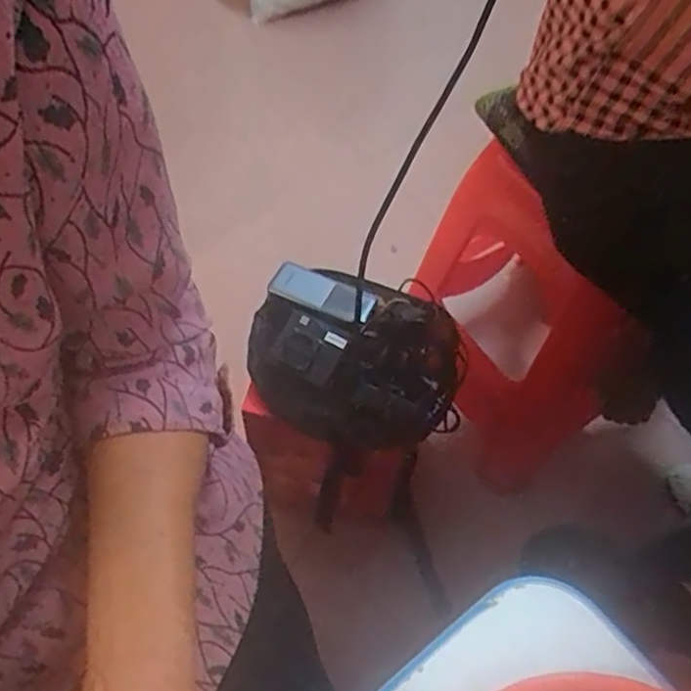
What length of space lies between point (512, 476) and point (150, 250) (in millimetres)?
901

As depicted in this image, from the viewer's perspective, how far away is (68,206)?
0.850ft

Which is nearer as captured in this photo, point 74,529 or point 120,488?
point 120,488

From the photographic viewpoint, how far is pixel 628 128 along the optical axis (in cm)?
60.9

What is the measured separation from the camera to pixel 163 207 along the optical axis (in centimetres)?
31.6

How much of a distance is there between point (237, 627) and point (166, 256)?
0.803 feet

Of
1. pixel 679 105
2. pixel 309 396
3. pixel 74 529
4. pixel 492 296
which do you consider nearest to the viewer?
pixel 74 529

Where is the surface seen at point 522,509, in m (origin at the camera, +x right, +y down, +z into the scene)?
(0.304, 0.284, 1.122)

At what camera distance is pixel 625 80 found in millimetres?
589

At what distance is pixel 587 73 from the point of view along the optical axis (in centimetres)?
60.8

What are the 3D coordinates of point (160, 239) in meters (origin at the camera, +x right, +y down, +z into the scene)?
(-0.095, -0.054, 0.321)

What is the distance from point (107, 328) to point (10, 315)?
0.08 meters

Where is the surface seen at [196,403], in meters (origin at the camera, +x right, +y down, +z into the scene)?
(-0.088, 0.034, 0.369)

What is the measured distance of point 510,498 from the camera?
1.11 meters

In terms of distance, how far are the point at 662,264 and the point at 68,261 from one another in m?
0.64

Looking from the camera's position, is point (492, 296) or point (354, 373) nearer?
point (354, 373)

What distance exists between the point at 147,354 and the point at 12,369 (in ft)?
0.32

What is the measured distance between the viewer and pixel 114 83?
0.825ft

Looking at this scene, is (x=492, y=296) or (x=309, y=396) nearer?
(x=309, y=396)

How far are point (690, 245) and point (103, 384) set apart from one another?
23.22 inches

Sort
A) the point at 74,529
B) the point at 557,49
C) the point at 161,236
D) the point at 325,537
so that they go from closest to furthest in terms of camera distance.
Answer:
the point at 161,236 < the point at 74,529 < the point at 557,49 < the point at 325,537

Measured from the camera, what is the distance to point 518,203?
2.552ft

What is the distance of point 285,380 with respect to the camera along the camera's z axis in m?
0.75
